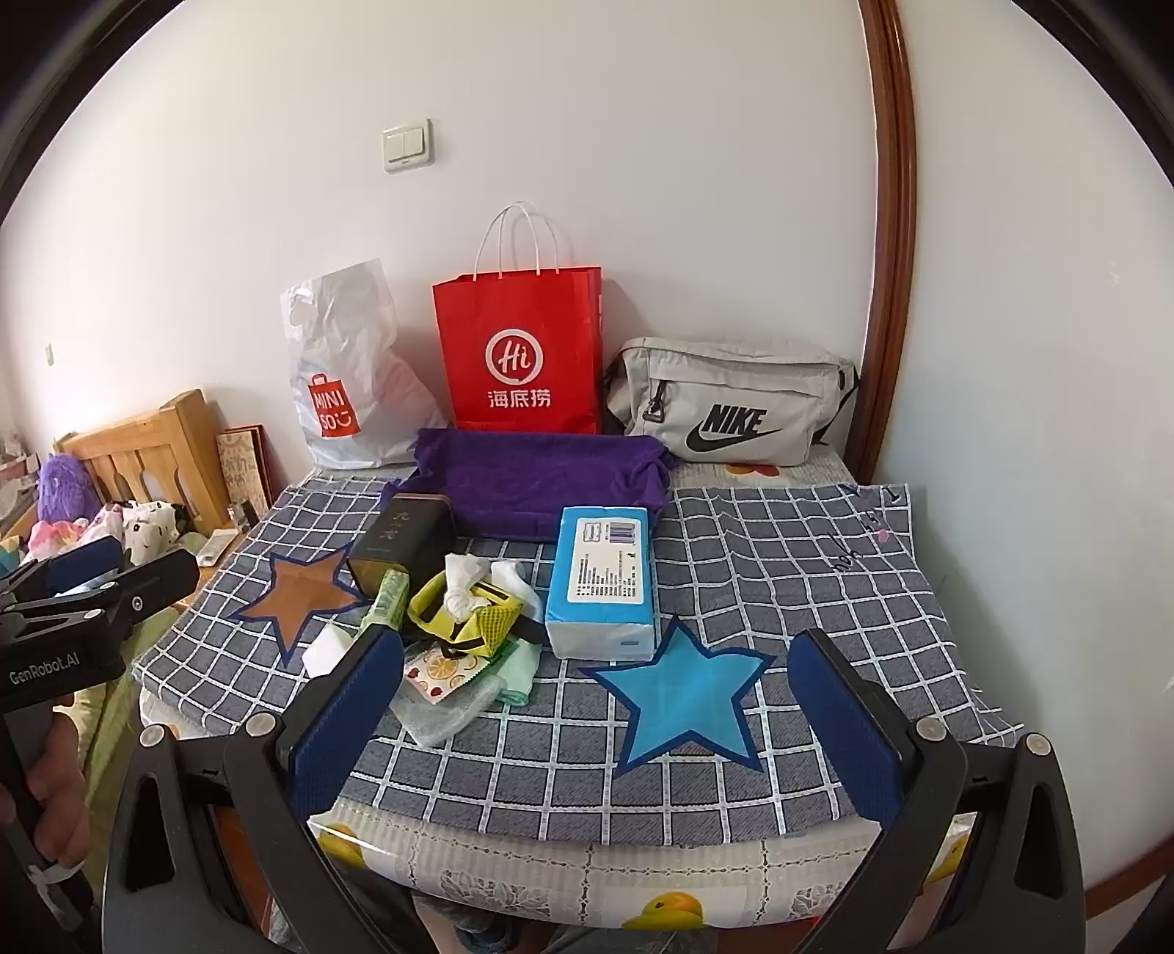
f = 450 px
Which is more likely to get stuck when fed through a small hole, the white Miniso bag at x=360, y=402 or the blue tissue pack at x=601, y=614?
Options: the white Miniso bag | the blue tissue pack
the white Miniso bag
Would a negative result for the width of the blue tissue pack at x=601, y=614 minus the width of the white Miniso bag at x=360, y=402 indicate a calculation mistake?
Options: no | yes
no
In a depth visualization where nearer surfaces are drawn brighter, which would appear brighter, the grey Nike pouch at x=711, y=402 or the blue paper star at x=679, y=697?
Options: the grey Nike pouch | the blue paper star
the blue paper star
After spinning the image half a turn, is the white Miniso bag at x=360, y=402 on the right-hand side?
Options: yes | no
yes
